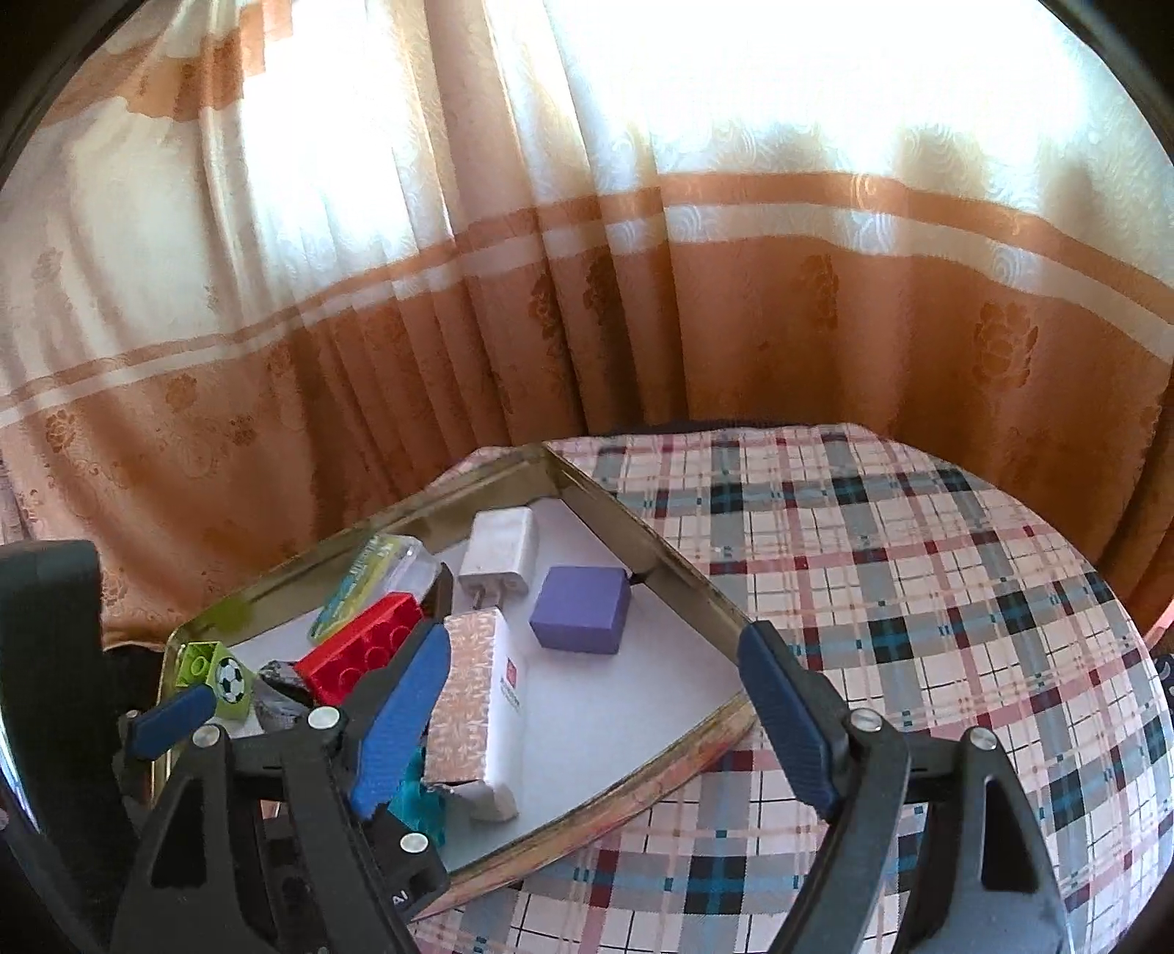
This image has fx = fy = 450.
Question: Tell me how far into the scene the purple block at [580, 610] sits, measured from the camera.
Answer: approx. 19.9 cm

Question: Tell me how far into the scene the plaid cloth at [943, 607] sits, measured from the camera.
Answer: approx. 17.6 cm

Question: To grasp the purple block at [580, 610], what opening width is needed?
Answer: approx. 4.2 cm

